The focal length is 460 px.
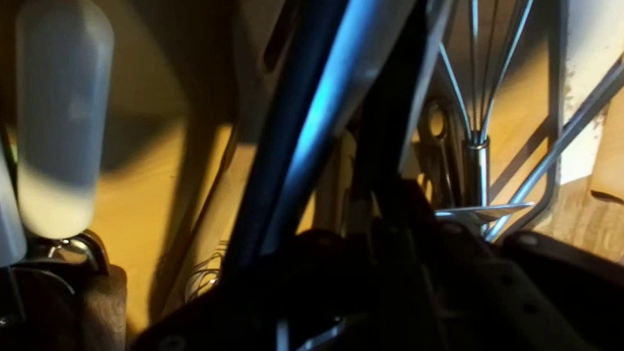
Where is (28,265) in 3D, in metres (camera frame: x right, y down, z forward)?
(-0.133, 0.042, 0.215)

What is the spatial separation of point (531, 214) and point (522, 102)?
0.081 meters

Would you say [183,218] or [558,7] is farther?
[183,218]

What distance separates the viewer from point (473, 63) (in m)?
0.198

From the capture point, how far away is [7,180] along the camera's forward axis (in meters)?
0.186

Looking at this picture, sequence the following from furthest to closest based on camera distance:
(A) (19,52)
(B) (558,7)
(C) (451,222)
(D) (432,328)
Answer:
1. (B) (558,7)
2. (A) (19,52)
3. (C) (451,222)
4. (D) (432,328)

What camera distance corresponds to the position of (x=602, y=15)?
18.4 cm

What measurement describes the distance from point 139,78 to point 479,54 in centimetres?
14.0

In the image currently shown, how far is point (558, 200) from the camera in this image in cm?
26.5

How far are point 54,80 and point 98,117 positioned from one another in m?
0.021

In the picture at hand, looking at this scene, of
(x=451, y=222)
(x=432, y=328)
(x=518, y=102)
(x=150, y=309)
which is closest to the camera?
(x=432, y=328)

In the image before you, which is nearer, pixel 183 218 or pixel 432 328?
pixel 432 328

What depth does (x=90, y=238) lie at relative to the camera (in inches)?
8.62

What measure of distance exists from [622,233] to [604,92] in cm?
14.4

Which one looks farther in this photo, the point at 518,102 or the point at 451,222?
the point at 518,102

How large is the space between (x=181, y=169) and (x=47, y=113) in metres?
0.058

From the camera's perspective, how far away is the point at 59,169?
18.4cm

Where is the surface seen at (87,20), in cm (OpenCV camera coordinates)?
(-7.5, -5.2, 15.2)

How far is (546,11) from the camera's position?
0.611 feet

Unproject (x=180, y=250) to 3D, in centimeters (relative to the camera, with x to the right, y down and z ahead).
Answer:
(-6.9, 3.9, 24.0)

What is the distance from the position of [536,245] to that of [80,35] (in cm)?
15.4

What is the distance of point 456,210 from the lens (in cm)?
22.4

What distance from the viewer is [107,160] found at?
0.636 ft
